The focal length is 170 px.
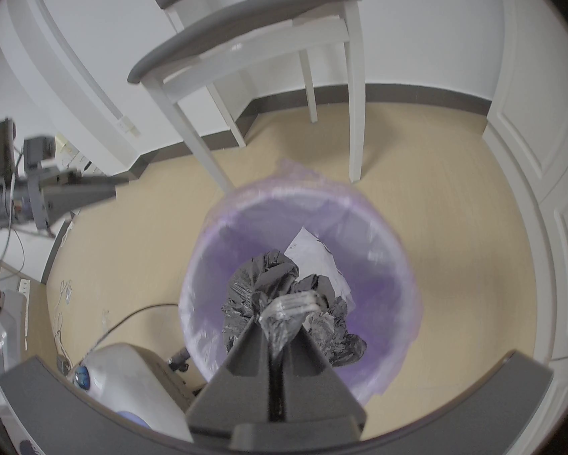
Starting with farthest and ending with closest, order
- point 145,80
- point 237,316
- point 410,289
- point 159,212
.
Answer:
point 159,212 → point 145,80 → point 410,289 → point 237,316

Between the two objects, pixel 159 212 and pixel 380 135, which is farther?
pixel 159 212

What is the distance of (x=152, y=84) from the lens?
17.6 cm

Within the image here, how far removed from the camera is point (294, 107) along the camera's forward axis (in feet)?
2.472

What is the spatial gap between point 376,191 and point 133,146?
134.9cm

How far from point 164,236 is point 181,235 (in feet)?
0.309

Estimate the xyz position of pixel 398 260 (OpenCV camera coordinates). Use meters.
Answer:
(0.100, 0.029, 0.135)

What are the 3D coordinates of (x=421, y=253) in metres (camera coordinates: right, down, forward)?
(0.314, 0.062, 0.337)

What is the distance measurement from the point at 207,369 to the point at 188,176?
0.787 meters

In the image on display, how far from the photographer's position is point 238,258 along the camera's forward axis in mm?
222

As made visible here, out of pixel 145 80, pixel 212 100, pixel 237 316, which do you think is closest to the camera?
pixel 237 316

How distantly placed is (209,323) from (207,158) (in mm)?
307

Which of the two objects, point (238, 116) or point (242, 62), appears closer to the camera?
point (242, 62)

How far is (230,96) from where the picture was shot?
594mm

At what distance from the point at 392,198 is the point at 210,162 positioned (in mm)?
458

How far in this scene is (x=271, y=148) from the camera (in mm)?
640

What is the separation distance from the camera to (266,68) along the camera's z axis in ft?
1.971

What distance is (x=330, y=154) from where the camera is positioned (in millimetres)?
545

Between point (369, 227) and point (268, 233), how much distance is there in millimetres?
123

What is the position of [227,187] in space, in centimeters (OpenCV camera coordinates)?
(-13.7, -9.8, 40.4)

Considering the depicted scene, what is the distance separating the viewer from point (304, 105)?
0.740 meters

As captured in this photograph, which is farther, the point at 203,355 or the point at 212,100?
the point at 212,100

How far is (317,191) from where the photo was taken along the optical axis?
0.191 metres
